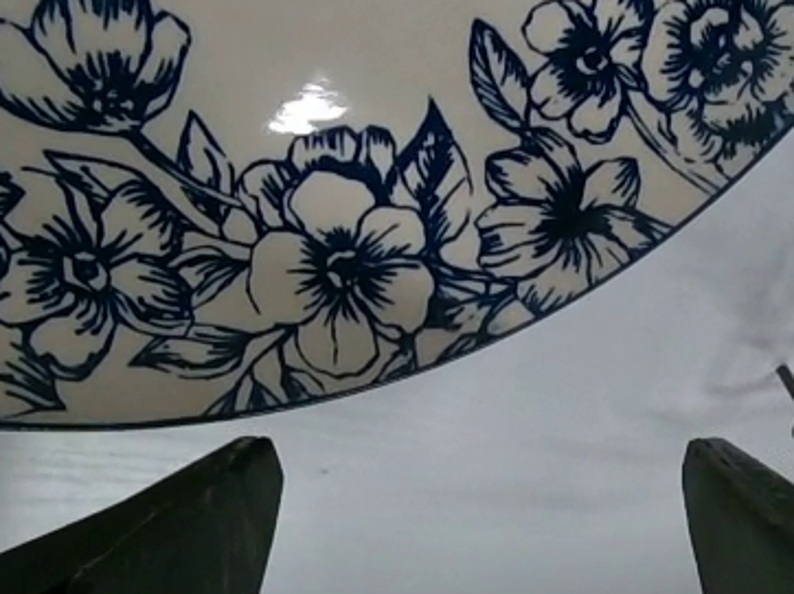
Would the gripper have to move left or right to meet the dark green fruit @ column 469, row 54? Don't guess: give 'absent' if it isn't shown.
absent
